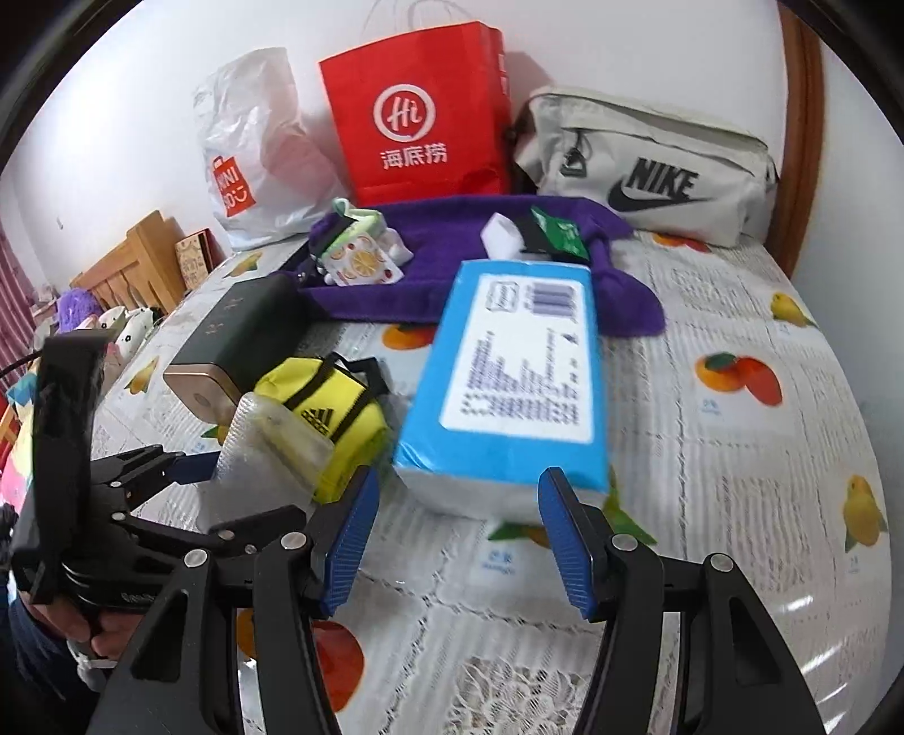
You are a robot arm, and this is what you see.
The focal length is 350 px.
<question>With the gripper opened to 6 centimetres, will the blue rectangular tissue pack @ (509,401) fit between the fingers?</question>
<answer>No.</answer>
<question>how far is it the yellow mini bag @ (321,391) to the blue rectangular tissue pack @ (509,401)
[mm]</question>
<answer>136 millimetres.</answer>
